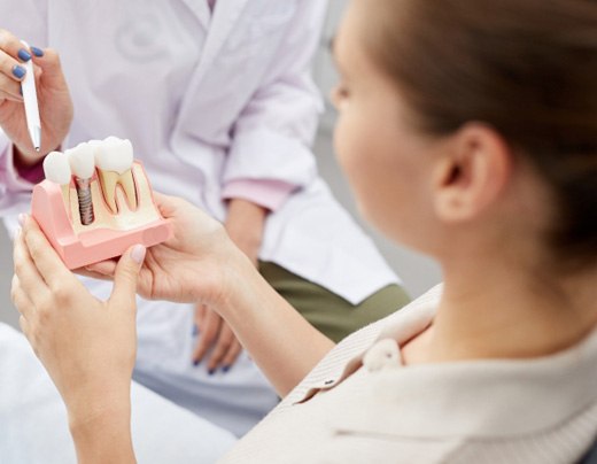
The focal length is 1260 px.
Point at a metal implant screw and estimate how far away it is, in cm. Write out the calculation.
Location: (85, 201)
Edge pixels: (80, 178), (88, 224)
Apparent size = √((88 − 80)² + (224 − 178)²) = 47 px
Physical size ≈ 4.1 cm
Distance from the camera = focal length × physical size ÷ apparent size = 1260 × 4.1 ÷ 47 = 109.9 cm
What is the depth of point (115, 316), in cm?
103.7
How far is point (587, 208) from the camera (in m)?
0.815
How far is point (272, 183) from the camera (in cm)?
152.2
